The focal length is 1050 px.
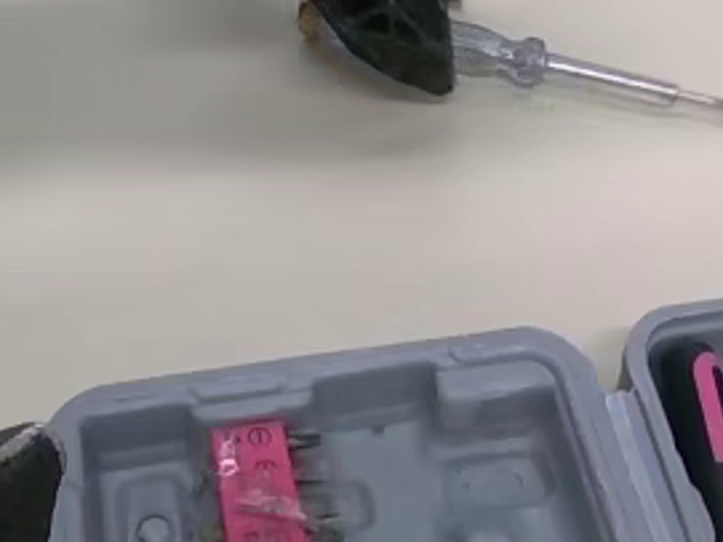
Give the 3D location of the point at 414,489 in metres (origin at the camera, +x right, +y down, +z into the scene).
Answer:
(0.012, 0.048, 0.223)

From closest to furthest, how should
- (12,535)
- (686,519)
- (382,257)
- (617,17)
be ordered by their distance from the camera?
(12,535)
(686,519)
(382,257)
(617,17)

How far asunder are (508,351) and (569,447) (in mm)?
25

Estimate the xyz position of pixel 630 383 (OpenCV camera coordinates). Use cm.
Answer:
(5.9, 2.5, 23.0)

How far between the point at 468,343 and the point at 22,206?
0.405ft

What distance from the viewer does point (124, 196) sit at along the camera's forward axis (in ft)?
0.91

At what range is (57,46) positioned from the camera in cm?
30.7

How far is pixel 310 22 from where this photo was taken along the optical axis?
0.31 m

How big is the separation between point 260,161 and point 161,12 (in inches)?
2.56

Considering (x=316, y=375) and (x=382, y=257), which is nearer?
(x=316, y=375)

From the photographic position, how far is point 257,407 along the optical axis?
222mm

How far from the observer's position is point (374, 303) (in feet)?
0.86

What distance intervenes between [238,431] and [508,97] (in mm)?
135

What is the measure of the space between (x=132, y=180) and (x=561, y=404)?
0.422 feet

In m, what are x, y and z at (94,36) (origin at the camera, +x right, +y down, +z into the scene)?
(-0.077, -0.067, 0.310)

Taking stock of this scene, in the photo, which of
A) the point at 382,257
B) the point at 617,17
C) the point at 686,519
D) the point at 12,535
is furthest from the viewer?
the point at 617,17

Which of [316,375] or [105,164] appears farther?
[105,164]

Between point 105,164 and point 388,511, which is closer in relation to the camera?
point 388,511

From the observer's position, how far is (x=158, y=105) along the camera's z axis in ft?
0.97

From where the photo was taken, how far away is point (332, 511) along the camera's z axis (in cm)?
21.7

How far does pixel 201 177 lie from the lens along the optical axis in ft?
0.92

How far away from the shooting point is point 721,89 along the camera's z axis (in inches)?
12.32

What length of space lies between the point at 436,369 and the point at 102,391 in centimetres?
7.2
